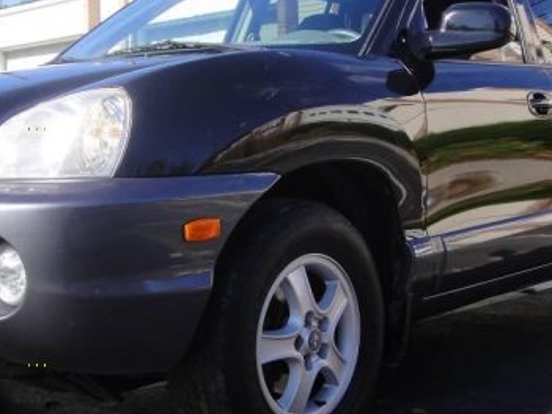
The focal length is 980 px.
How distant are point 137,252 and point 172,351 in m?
0.30

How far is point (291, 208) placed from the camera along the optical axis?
2905 millimetres

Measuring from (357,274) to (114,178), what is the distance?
0.95 metres

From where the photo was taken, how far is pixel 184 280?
8.47ft

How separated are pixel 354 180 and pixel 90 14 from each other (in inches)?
967

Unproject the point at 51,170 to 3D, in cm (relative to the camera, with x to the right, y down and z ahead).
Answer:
(-60, -10, 256)

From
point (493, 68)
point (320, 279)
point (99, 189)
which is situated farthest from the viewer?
point (493, 68)

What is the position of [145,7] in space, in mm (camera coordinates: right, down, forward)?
(-574, -879, 4260)

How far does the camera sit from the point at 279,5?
383cm

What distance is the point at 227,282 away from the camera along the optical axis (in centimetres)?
271

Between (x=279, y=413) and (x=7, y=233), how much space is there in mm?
958

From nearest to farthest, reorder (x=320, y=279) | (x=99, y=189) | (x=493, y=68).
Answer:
(x=99, y=189) → (x=320, y=279) → (x=493, y=68)

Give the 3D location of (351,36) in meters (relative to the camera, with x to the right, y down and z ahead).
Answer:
(0.26, -0.59, 3.42)

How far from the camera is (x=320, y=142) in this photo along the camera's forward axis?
9.70 ft

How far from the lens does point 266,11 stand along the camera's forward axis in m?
3.84

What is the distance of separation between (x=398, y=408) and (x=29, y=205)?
5.89 ft

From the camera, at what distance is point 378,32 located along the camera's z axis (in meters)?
3.42

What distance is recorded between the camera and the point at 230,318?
2.68 metres

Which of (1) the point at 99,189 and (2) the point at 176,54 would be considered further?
(2) the point at 176,54

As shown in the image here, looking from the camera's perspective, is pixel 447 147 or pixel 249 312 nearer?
pixel 249 312

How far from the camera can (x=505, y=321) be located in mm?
5329

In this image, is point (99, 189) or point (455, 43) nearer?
point (99, 189)

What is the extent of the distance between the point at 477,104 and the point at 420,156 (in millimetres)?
440
